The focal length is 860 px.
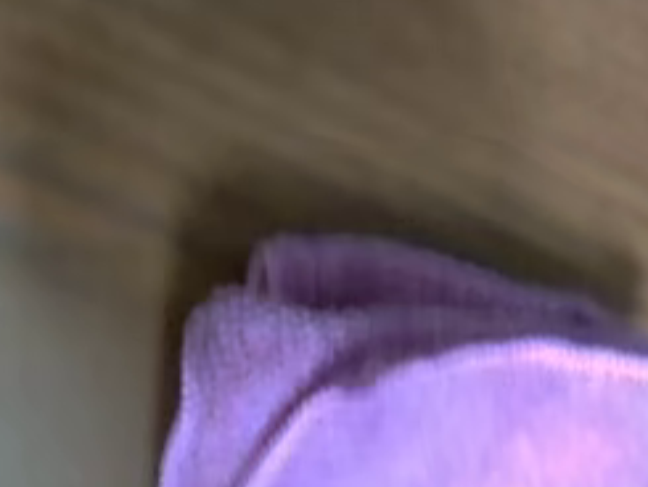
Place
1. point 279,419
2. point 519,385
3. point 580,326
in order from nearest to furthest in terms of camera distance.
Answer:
1. point 279,419
2. point 519,385
3. point 580,326

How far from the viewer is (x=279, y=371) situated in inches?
7.42

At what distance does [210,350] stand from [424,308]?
2.23 inches

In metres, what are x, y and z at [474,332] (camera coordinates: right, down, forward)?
(0.036, 0.021, 0.207)

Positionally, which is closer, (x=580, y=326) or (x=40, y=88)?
(x=40, y=88)

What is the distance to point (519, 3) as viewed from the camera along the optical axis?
265 millimetres

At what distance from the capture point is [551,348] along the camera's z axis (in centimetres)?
21.1

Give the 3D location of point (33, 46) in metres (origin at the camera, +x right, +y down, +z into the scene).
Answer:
(-0.069, -0.047, 0.207)

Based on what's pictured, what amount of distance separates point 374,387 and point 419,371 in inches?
0.45

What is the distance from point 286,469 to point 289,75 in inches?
4.10

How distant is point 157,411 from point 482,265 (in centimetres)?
10.7

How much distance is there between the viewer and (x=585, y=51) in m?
0.277

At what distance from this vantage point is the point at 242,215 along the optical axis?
232 millimetres

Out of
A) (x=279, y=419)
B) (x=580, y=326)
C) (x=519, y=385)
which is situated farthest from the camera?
(x=580, y=326)

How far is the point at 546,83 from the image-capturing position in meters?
0.271

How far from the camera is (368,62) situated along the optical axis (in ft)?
0.802

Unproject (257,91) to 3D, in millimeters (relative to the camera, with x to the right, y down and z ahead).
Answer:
(-17, -40, 231)

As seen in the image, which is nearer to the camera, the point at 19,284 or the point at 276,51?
the point at 19,284

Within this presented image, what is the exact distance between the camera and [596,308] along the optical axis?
0.280 m

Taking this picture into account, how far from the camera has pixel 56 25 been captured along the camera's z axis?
0.686ft

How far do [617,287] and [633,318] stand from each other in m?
0.014

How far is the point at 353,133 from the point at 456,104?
36mm

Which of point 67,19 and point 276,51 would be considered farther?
point 276,51
